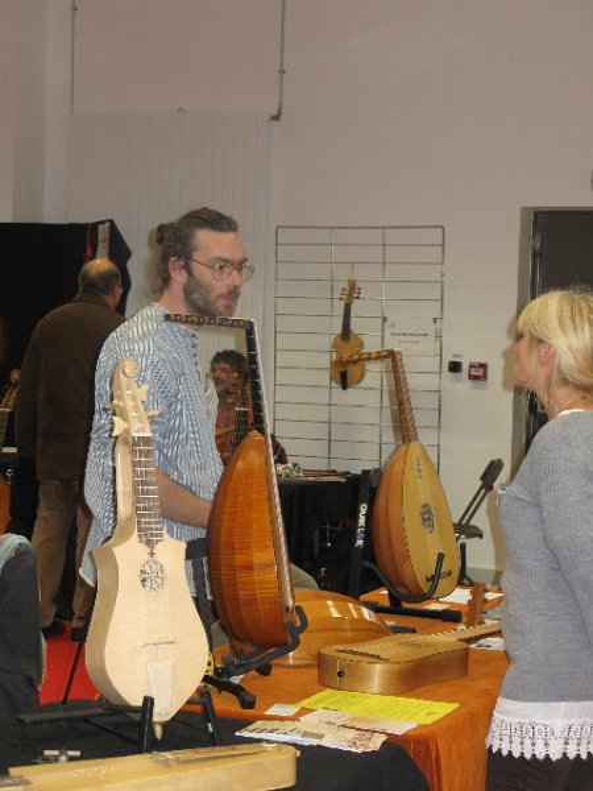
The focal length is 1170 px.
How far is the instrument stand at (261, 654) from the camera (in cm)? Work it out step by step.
Edges: (217, 676), (305, 614)
True span ≈ 20.7 cm
Apparent span = √((305 - 217)² + (676 - 614)²) = 108 px
Depth = focal length × true span / apparent span = 1170 × 20.7 / 108 = 224.2 cm
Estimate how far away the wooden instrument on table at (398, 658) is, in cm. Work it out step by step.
Edges: (317, 664), (500, 632)
True span ≈ 38.7 cm
Apparent span = √((500 - 317)² + (664 - 632)²) = 186 px
Depth = focal length × true span / apparent span = 1170 × 38.7 / 186 = 243.4 cm
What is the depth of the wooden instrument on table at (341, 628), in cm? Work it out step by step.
Edges: (281, 663), (388, 626)
True span ≈ 26.6 cm
Apparent span = √((388 - 281)² + (663 - 626)²) = 113 px
Depth = focal length × true span / apparent span = 1170 × 26.6 / 113 = 275.4 cm
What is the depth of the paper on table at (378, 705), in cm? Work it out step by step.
Edges: (305, 698), (446, 715)
True span ≈ 27.7 cm
Apparent span = √((446 - 305)² + (715 - 698)²) = 142 px
Depth = focal length × true span / apparent span = 1170 × 27.7 / 142 = 228.2 cm
